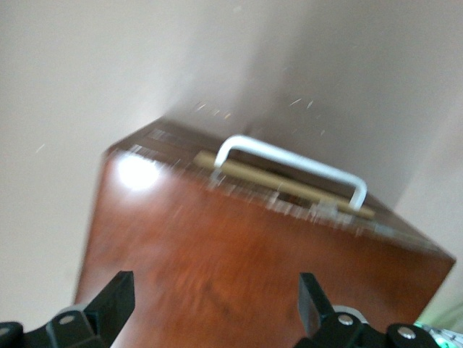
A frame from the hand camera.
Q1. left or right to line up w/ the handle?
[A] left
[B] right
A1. [B]

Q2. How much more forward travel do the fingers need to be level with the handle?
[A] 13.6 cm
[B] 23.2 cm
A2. [A]

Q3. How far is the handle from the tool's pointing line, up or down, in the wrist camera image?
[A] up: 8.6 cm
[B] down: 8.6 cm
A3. [A]

